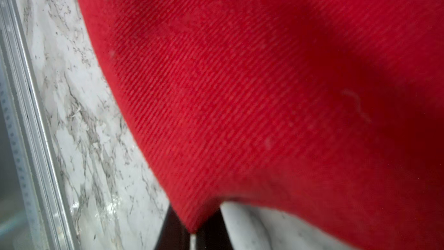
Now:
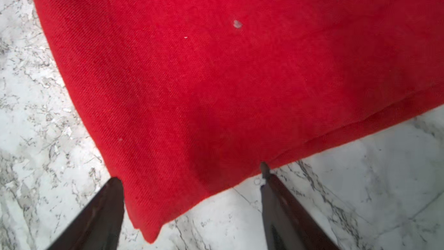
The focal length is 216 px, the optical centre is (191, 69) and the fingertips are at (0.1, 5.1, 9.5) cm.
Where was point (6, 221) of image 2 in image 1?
[96, 179]
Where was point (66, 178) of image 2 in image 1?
[136, 158]
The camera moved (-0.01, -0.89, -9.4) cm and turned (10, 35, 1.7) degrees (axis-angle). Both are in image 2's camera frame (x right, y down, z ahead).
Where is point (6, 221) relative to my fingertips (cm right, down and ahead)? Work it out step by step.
Match in image 1: (96, 179)
Lens distortion: small
Corrected for the turn = (96, 179) rotated by (-10, -35, -1.7) degrees = (-213, 371)
Parallax in x = -213 - 6 = -219 px
Pixels from centre = -213 - 191 = -404 px
Depth = (focal length * move right - pixels from centre * move ahead) / parallax = (216 * (-0.01) - (-404) * (-9.4)) / (-219) = (-2.16 - 3797.6) / (-219) = -3799.76 / (-219) = 17.4 cm
Right of the camera ~ -15.0 cm
Down from the camera ~ 11.5 cm
Offset = (right, down, depth) - fingertips = (-15.0, 11.5, 17.4) - (0.1, 5.1, 9.5) = (-15.1, 6.4, 7.9) cm
If I closed now, would that point be between the fingertips? no
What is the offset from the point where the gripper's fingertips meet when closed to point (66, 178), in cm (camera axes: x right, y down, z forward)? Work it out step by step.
Match in image 1: (136, 158)
Lens distortion: small
Corrected for the turn = (136, 158) rotated by (-10, -35, -1.7) degrees = (-79, 276)
Parallax in x = -79 - 66 = -145 px
Pixels from centre = -79 - 191 = -270 px
Depth = (focal length * move right - pixels from centre * move ahead) / parallax = (216 * (-0.01) - (-270) * (-9.4)) / (-145) = (-2.16 - 2538) / (-145) = -2540.16 / (-145) = 17.5 cm
Right of the camera ~ -10.1 cm
Down from the camera ~ 8.2 cm
Offset = (right, down, depth) - fingertips = (-10.1, 8.2, 17.5) - (0.1, 5.1, 9.5) = (-10.2, 3.1, 8.0) cm
If I closed now, would that point be between the fingertips? no
